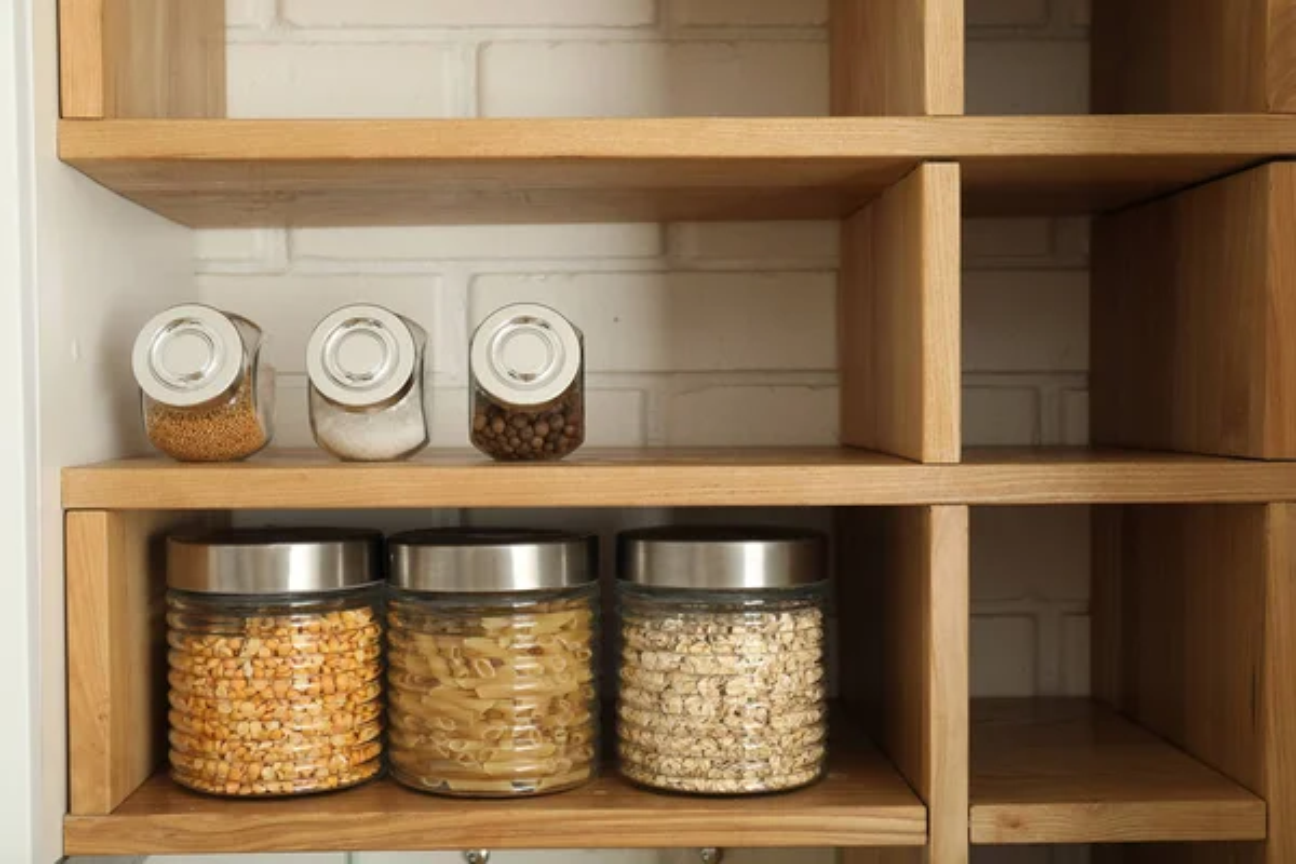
Determine the physical width of the jar with white salt at 368,385.
A) 0.01 metres
B) 0.02 metres
C) 0.03 metres
D) 0.06 metres
D) 0.06 metres

How much is the width of the glass jar at 493,662?
A) 0.06 metres
B) 0.21 metres
C) 0.03 metres
D) 0.11 metres
D) 0.11 metres

Compare the silver metal lid at 273,560 with the light wood plank at 519,826 and say which is bigger.
A) the light wood plank
B) the silver metal lid
A) the light wood plank

How far should the jaws open to grab the large glass jar at 722,659?
A) 0.11 metres
B) 0.08 metres
A) 0.11 metres

